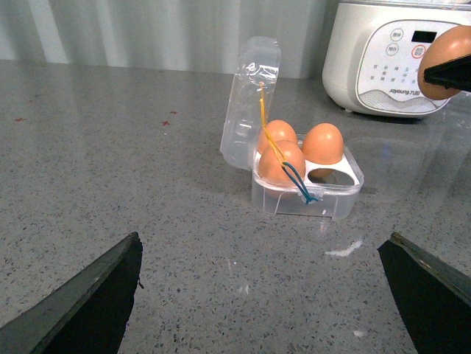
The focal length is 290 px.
so is the white kitchen appliance at [380, 42] left of the tool tip or what
1: Yes 2: No
Answer: 2
Please report the left/right offset of the smooth orange-brown egg at [280, 130] from the gripper.
1: left by 3.6 cm 2: right by 3.6 cm
Answer: 2
In the gripper's own coordinates, how far up or down is the white kitchen appliance at [380, 42] from its approach axis?
1: up by 3.3 cm 2: down by 3.3 cm
Answer: 1
